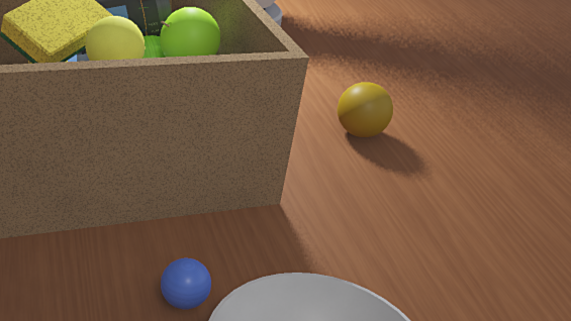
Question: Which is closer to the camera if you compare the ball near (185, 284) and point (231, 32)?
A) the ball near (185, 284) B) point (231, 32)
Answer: A) the ball near (185, 284)

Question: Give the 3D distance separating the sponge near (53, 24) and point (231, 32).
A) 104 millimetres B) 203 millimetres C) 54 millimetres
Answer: B) 203 millimetres

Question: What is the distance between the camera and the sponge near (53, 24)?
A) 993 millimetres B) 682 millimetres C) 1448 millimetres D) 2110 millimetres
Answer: B) 682 millimetres

